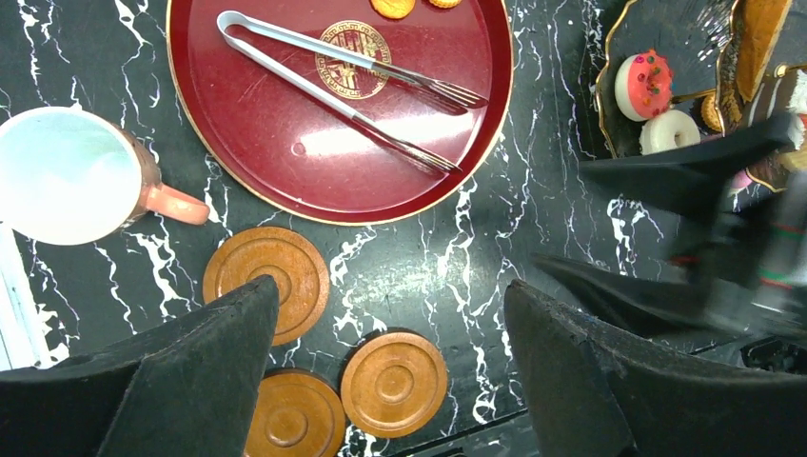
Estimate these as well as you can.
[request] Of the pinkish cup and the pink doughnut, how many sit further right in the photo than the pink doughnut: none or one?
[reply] None.
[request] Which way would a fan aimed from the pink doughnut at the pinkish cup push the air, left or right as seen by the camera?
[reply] Left.
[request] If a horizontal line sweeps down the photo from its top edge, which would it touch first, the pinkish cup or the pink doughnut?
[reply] The pink doughnut.
